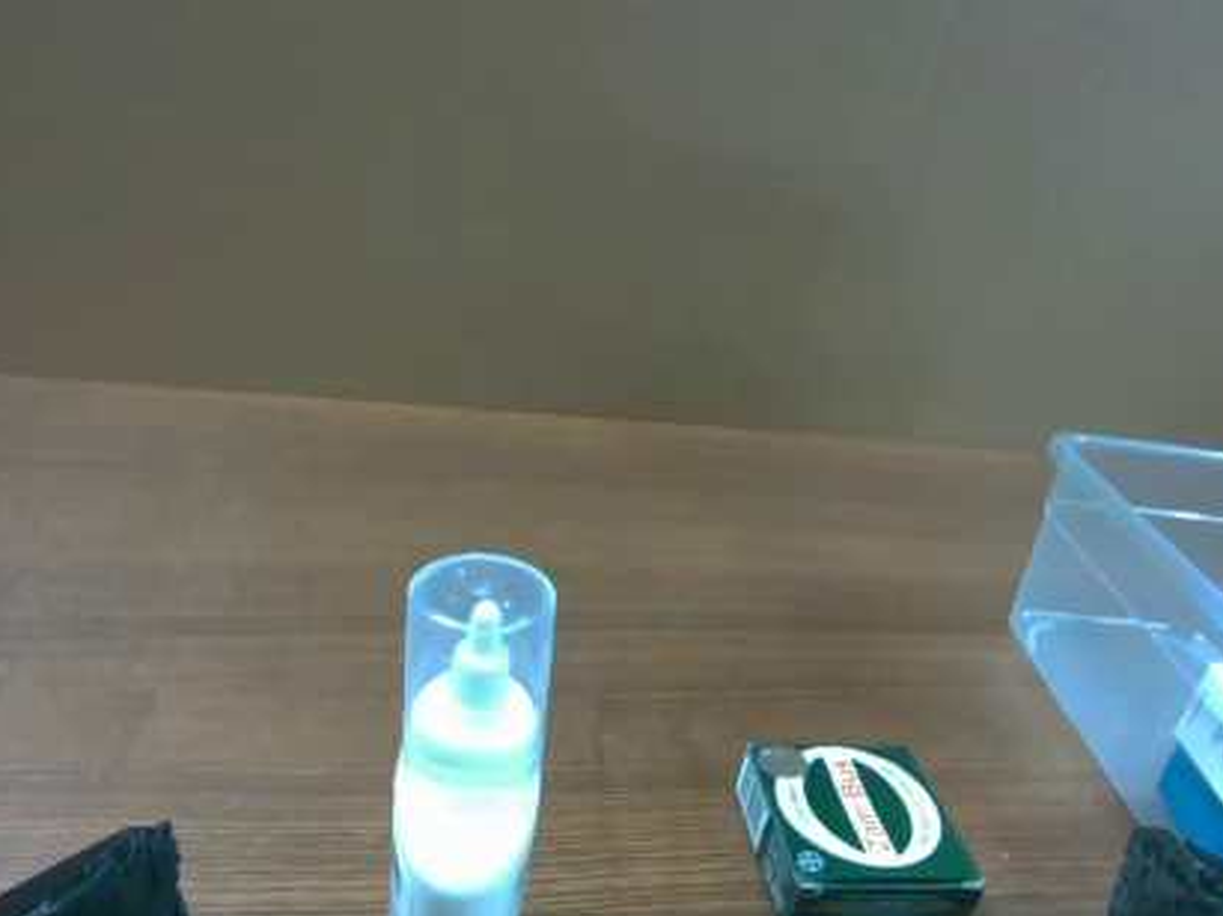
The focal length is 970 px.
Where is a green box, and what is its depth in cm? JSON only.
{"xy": [867, 860], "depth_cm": 30.2}
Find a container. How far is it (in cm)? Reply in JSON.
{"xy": [1150, 548], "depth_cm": 36.8}
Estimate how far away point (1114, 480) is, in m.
0.457
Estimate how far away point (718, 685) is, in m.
0.410
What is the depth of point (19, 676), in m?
0.346
